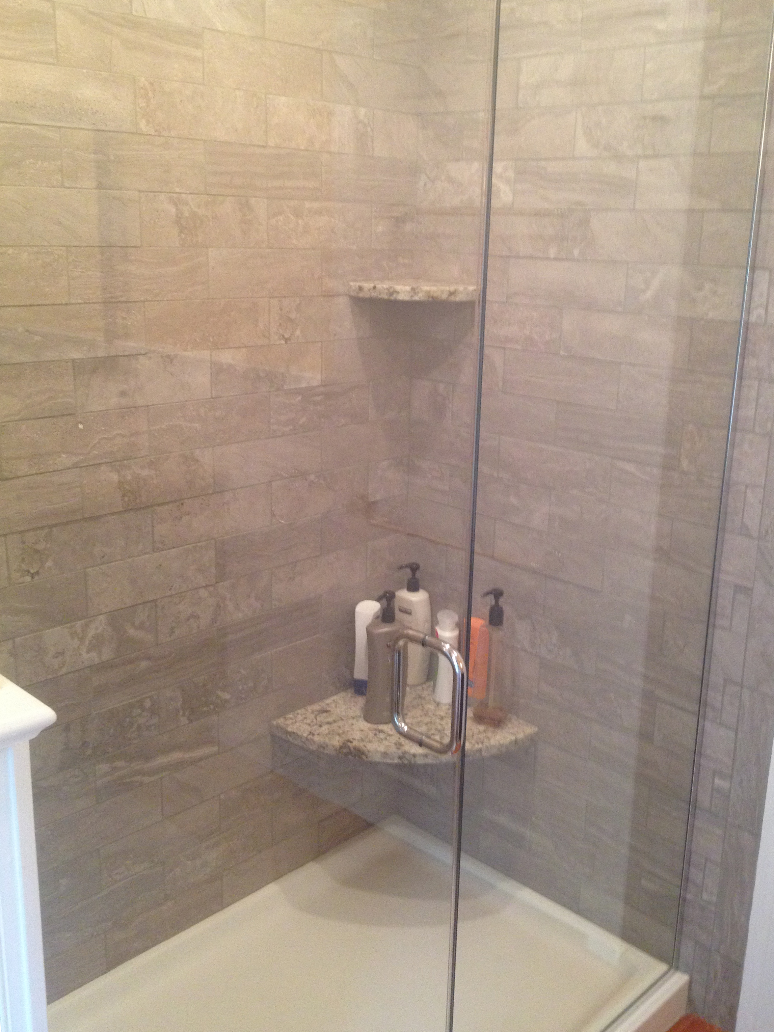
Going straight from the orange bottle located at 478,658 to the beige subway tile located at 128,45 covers 1.08 m.
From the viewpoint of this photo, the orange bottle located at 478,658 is 2.39 m away.
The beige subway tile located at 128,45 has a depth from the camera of 2.06 m.
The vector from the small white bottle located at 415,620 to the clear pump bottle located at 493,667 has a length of 0.15 m.
